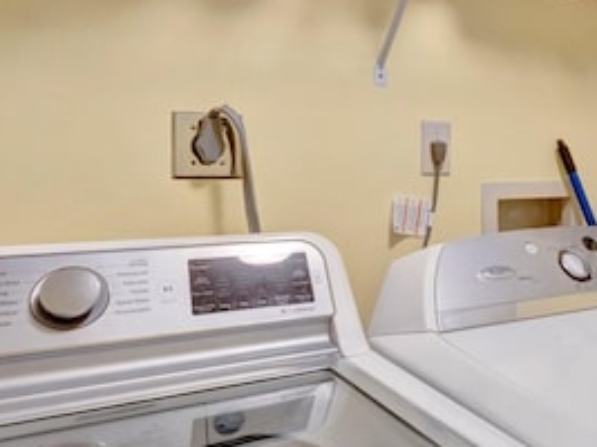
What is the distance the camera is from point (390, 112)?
4.31 ft

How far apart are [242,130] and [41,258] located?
0.41 meters

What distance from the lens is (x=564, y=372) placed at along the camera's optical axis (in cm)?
74

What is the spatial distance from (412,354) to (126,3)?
0.81 metres

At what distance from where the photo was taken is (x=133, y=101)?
1.20 metres

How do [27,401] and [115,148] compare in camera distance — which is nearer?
[27,401]

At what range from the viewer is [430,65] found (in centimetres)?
134

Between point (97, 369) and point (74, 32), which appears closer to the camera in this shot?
point (97, 369)

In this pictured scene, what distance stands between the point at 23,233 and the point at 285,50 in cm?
56

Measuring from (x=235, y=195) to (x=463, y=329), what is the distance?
0.53m

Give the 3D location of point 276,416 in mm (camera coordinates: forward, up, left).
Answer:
(825, -243, 18)

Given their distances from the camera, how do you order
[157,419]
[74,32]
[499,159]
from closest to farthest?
[157,419] → [74,32] → [499,159]

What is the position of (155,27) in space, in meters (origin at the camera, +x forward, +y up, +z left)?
(1.20, 0.36, 0.24)

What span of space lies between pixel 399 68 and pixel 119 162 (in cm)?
58

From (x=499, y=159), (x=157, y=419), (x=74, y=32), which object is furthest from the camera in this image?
(x=499, y=159)

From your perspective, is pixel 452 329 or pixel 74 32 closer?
pixel 452 329

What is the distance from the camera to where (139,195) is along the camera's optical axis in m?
1.21

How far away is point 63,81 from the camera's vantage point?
3.86 feet

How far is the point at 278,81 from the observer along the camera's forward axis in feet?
4.12

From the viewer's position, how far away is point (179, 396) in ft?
2.92

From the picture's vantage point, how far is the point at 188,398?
885mm

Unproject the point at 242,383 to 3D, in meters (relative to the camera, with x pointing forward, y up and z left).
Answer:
(0.91, -0.22, 0.06)

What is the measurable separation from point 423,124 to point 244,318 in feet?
2.12
